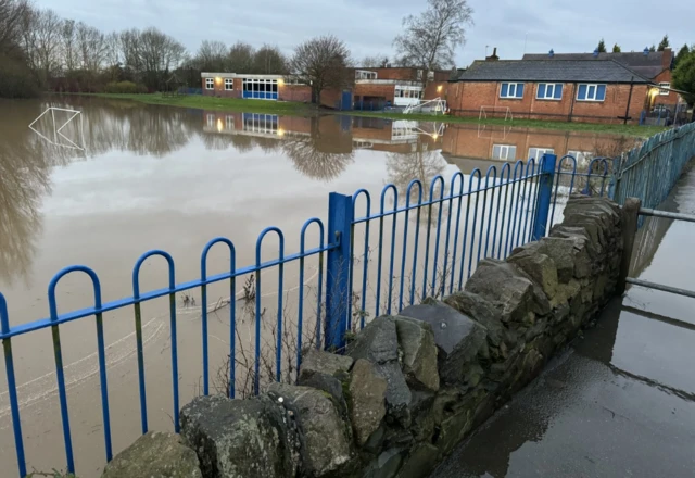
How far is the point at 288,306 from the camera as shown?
203 inches

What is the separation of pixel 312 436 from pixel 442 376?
0.96m

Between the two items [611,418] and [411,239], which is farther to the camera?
[411,239]

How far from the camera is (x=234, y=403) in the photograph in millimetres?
2033

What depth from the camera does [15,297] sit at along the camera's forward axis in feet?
17.1

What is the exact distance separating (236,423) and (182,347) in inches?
106

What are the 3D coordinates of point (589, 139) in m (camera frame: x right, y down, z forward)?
(12.11, -4.98, 25.38)

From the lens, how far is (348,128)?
2931 cm

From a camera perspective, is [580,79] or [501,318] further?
[580,79]

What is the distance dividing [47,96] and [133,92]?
12903 mm

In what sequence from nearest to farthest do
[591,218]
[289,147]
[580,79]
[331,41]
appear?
[591,218] → [289,147] → [580,79] → [331,41]

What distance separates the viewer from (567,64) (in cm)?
4041

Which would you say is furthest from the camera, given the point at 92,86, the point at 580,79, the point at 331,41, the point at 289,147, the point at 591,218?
the point at 92,86

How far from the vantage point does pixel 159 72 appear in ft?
247

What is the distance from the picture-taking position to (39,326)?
1.76 metres

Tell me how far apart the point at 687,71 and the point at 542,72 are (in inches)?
402

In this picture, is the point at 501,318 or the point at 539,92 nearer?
the point at 501,318

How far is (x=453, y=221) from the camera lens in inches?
329

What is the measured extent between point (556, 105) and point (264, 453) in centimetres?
4271

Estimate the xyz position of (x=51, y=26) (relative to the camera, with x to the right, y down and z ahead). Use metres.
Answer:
(-42.74, -30.67, 73.12)

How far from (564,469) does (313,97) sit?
182 feet

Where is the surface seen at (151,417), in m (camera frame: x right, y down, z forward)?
(-1.36, 1.24, 3.51)

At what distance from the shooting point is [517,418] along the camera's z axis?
3301mm
